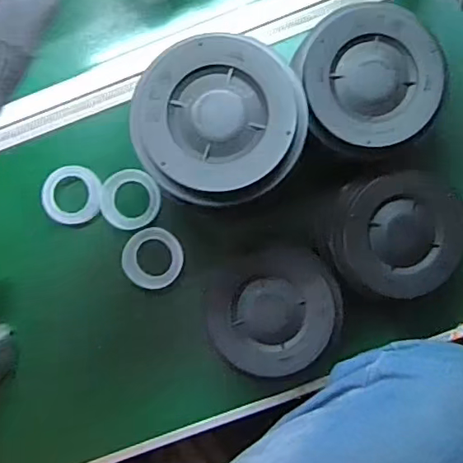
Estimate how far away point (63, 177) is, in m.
0.51
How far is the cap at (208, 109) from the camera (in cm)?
36.6
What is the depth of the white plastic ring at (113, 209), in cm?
51.7
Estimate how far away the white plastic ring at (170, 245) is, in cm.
51.5
